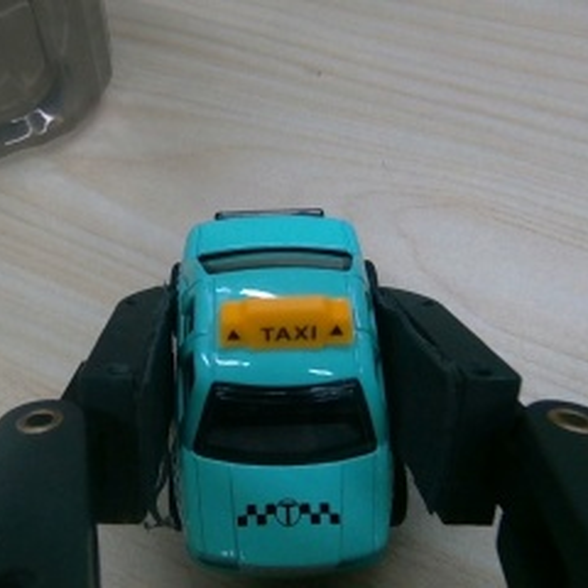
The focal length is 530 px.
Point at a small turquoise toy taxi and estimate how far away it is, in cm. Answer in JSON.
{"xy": [280, 393], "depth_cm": 7.2}
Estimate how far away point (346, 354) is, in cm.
7.2
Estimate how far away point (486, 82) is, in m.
0.15
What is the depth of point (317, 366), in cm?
7.2
